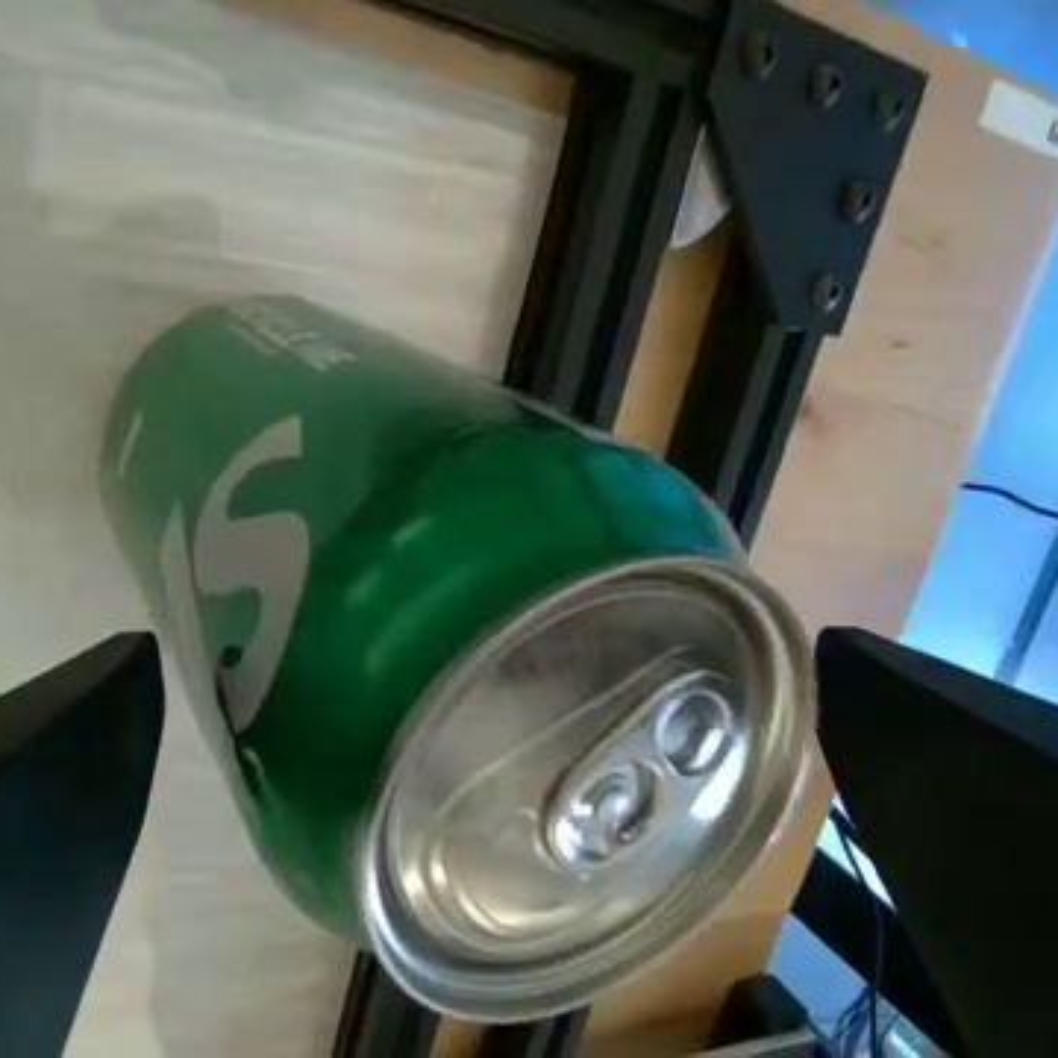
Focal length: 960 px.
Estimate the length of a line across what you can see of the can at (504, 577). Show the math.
Physical size ≈ 5.7 cm
Edges: (226, 773), (663, 465)
Apparent size = √((663 - 226)² + (773 - 465)²) = 535 px
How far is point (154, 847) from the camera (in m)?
0.224
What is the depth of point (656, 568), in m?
0.091
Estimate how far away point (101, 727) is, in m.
0.089
